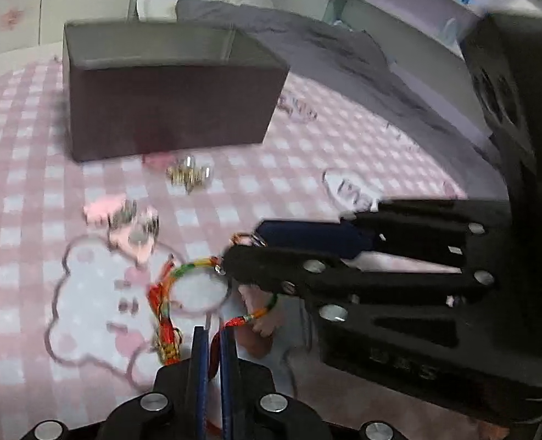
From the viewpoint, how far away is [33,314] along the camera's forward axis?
0.113 meters

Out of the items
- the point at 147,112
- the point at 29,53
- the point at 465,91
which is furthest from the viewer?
the point at 465,91

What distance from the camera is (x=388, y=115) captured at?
0.997m

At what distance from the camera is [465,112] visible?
136.5 cm

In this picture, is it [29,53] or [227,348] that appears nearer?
[227,348]

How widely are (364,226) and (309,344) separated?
0.060m

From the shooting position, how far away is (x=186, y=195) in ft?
0.630

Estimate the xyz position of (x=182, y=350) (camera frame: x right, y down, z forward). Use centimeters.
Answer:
(-3.5, 5.3, 12.8)

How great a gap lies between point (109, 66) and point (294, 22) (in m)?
1.357

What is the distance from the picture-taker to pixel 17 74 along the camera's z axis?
230 millimetres

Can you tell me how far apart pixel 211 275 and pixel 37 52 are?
1268 mm

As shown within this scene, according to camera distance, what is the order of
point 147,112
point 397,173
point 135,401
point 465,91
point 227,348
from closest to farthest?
point 135,401
point 227,348
point 147,112
point 397,173
point 465,91

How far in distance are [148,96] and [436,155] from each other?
0.953 metres

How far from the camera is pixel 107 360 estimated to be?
11.4cm

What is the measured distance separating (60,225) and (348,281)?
0.138 metres

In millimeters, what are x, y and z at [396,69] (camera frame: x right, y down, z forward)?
(690, -799, 1599)

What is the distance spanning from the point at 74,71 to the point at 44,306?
0.117 meters

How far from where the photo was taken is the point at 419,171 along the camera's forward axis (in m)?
0.336

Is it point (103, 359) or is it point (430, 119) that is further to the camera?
point (430, 119)

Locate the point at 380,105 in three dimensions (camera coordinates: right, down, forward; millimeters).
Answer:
(366, -375, 1035)

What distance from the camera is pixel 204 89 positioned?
19.1 centimetres

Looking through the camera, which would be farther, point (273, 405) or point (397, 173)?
point (397, 173)

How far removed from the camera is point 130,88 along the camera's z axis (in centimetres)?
16.5
